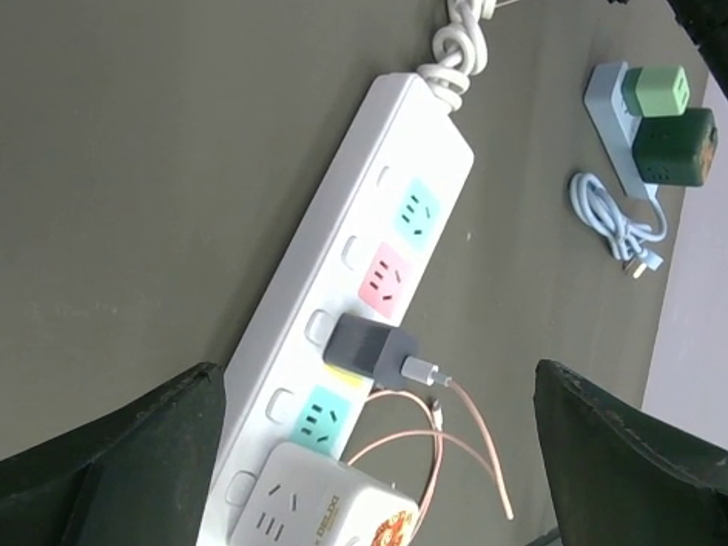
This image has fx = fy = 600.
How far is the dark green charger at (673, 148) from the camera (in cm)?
53.5
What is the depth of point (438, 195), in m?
0.349
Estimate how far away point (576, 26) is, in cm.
50.0
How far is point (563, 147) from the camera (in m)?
0.523
